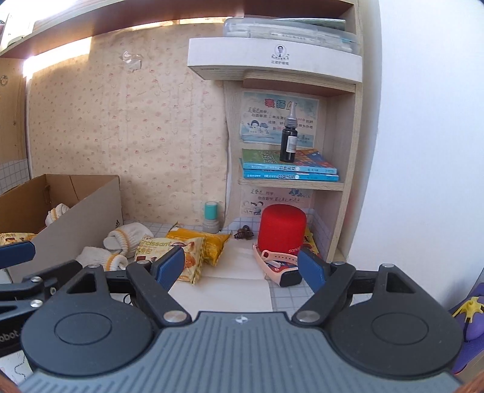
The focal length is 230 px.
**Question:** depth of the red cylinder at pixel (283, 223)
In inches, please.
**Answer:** 13.6

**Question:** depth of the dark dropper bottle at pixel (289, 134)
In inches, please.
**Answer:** 12.8

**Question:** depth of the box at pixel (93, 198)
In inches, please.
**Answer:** 12.4

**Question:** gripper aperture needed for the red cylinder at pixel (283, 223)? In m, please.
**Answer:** 0.073

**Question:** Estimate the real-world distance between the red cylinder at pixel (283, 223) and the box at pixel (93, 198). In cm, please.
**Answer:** 31.4

